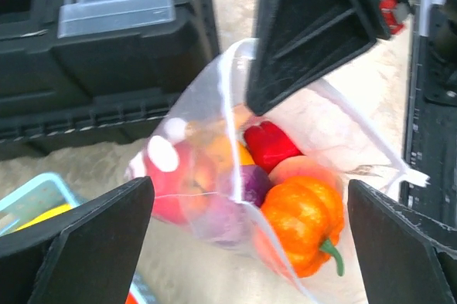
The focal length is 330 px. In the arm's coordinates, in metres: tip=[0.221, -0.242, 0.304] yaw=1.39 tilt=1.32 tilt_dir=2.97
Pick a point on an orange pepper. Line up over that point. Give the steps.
Orange pepper: pixel (303, 204)
Where the gripper would land: (267, 260)
Gap right in the picture ≈ 0.032 m
Gap up in the picture ≈ 0.020 m
Picture right, in the arm's axes = (cos(yaw), sin(yaw)) = (cos(1.39), sin(1.39)) = (0.180, 0.984)
Picture up, in the arm's axes = (-sin(yaw), cos(yaw)) = (-0.984, 0.180)
Move = gap right · picture right + gap up · picture up = 0.032 · (0.180, 0.984) + 0.020 · (-0.984, 0.180) = (-0.014, 0.035) m
Target = tip + move = (0.221, -0.242) + (-0.014, 0.035) = (0.207, -0.207) m
Distance to move = √((-0.014)² + 0.035²) = 0.038 m
Already lined up (within 0.02 m)? 0.038 ≥ 0.02, so no
